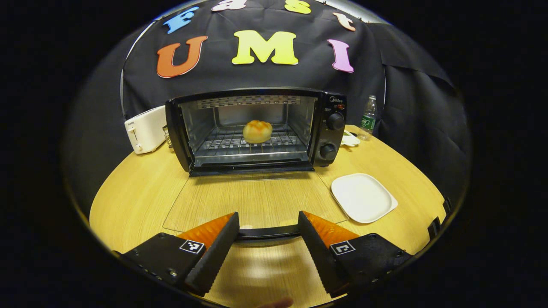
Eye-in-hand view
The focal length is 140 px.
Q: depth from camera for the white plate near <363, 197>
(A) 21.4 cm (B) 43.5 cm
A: A
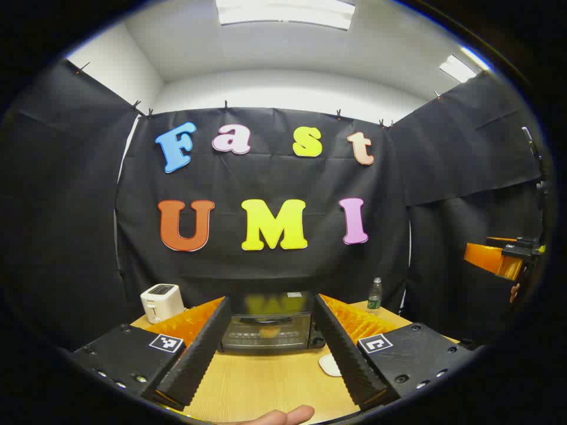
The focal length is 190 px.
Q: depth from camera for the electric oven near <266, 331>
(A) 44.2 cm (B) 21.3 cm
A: A
